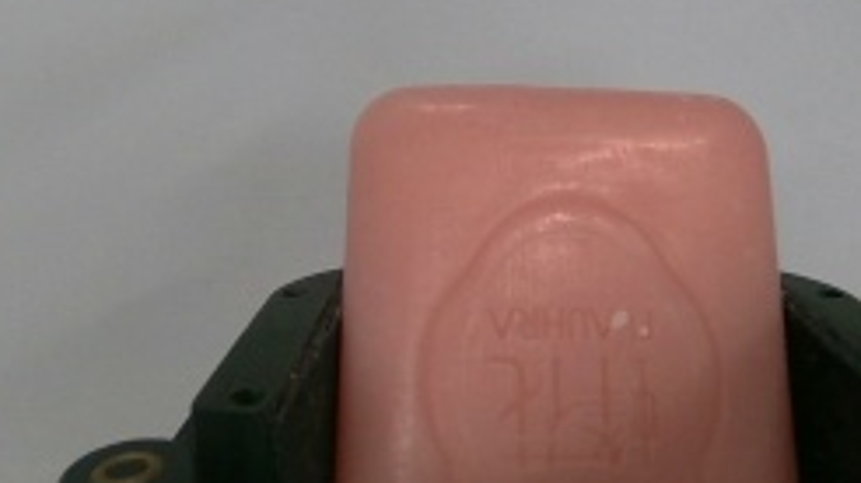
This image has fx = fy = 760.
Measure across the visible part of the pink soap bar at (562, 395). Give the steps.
Actual size ≈ 4.5 cm
Endpoints: (341, 395), (785, 395)
Apparent size = 785 - 341 = 444 px
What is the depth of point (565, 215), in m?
0.07
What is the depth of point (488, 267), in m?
0.07
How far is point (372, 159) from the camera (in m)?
0.08
